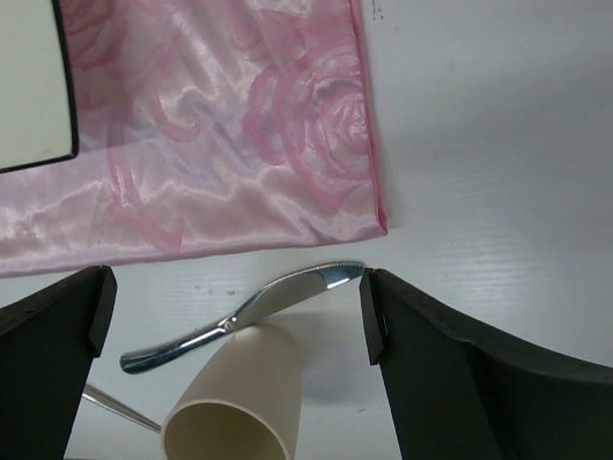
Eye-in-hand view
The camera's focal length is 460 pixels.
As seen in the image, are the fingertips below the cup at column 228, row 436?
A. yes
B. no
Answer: B
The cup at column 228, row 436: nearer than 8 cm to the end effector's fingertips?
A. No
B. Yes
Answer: A
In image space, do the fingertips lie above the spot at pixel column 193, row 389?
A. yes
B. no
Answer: A
